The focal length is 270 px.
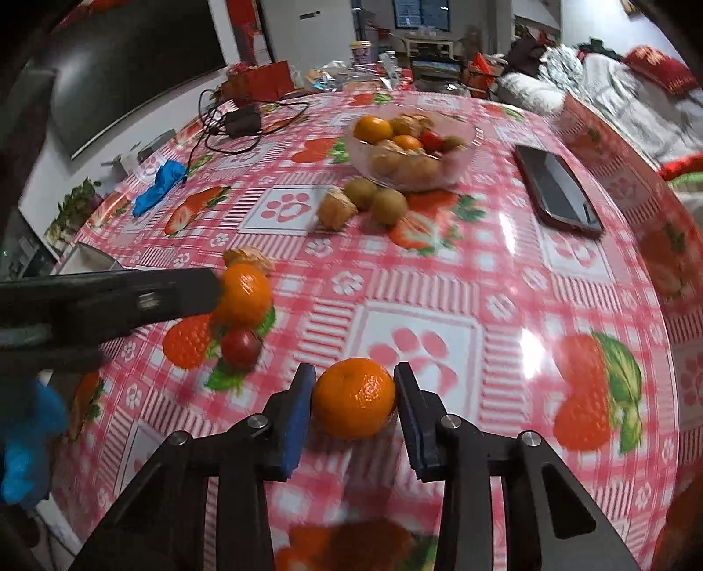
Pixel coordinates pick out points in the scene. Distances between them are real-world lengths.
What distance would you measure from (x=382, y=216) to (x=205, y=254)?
0.488 ft

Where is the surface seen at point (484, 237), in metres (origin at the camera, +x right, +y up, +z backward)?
(0.095, 0.045, -0.178)

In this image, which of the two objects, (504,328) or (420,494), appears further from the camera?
(504,328)

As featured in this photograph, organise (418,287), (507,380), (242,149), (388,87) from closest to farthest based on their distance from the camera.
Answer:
(507,380) < (418,287) < (242,149) < (388,87)

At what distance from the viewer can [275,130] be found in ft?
1.197

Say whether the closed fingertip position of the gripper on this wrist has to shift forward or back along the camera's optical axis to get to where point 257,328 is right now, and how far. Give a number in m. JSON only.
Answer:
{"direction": "forward", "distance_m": 0.020}

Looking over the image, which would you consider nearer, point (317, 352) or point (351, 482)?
point (351, 482)

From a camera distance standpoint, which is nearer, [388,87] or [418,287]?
[418,287]

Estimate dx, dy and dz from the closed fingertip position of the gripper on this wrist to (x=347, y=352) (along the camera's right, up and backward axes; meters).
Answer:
(-0.005, 0.009, -0.012)

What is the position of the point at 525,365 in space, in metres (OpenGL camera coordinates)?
(0.093, -0.036, -0.123)

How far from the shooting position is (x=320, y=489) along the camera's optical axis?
10.2 cm

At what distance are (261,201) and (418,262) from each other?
0.164 m

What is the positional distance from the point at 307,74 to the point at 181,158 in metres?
0.720

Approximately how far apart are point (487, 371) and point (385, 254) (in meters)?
0.099

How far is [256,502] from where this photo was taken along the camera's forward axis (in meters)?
0.044

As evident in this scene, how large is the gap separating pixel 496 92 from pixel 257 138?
2.476 m

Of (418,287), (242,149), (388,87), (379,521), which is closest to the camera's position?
(379,521)

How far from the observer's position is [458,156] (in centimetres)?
17.7

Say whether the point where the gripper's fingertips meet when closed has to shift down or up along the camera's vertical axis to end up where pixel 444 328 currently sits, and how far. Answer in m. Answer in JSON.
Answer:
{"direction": "up", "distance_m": 0.021}

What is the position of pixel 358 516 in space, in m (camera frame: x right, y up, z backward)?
(0.002, -0.097, -0.093)

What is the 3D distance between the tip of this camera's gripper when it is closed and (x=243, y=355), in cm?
5.9

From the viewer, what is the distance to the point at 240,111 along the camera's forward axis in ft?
1.192

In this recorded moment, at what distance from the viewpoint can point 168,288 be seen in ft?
0.235

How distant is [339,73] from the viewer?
69.7 centimetres

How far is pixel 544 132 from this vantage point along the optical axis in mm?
304

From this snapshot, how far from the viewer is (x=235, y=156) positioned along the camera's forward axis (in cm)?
32.7
